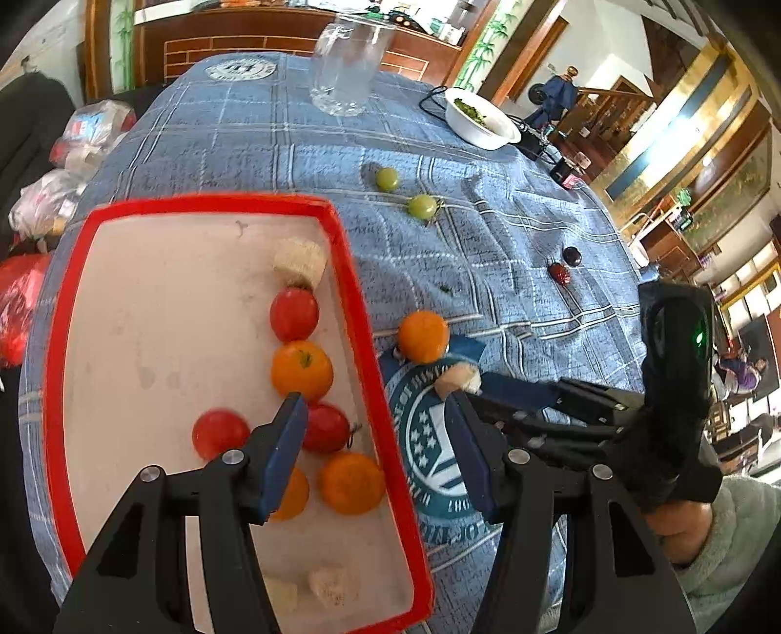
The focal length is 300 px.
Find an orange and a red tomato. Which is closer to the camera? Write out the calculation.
Orange: at (351, 483), depth ≈ 13.7 cm
Red tomato: at (294, 313), depth ≈ 17.1 cm
Compare the depths: 13.7 < 17.1
Closer to the camera: orange
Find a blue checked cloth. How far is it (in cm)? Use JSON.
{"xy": [476, 267], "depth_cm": 28.3}
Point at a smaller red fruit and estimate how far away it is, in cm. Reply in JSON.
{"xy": [329, 425], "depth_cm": 15.1}
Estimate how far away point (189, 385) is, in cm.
15.2
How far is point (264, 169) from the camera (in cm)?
24.4
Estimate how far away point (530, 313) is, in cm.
28.1
